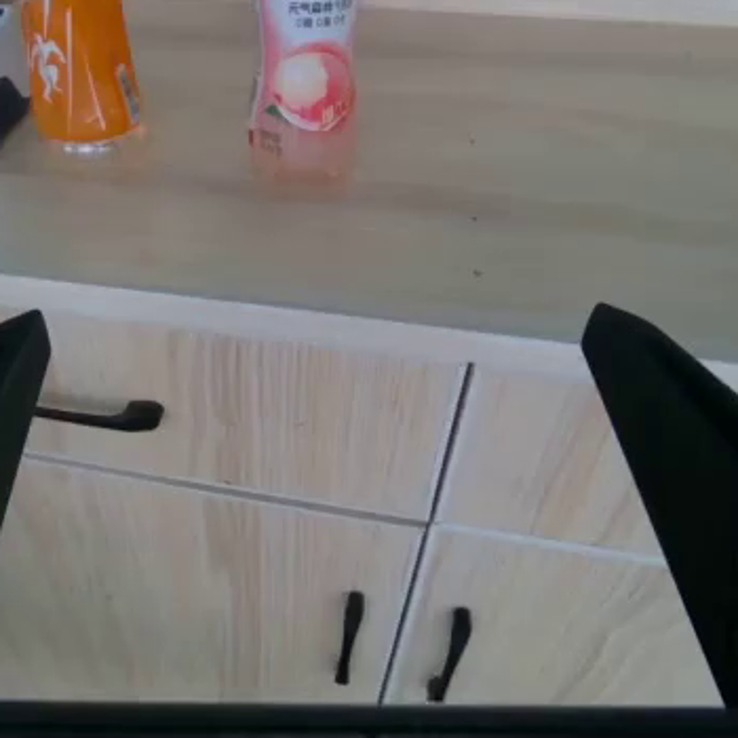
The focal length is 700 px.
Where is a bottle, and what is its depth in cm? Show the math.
Position in the image: (304, 95)
Edges: (255, 76), (352, 79)
Span in pixels = sqrt((352 - 255)^2 + (79 - 76)^2) = 97 px
Real span ≈ 5.3 cm
Depth = focal length * real span / span in pixels = 700 * 5.3 / 97 = 38.2 cm
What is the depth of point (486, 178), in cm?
42.7
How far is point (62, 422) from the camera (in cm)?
41.2
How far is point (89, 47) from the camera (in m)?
0.401
